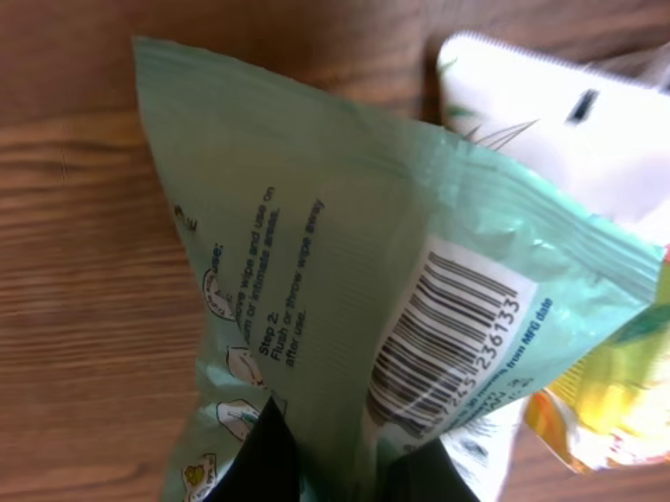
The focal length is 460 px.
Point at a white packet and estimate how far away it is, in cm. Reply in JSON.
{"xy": [656, 165], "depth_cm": 9.5}
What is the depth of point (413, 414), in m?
0.062
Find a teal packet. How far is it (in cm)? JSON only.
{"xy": [418, 280], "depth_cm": 6.1}
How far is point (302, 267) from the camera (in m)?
0.068
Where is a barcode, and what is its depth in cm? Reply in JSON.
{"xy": [466, 299], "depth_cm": 5.9}
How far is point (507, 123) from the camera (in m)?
0.106
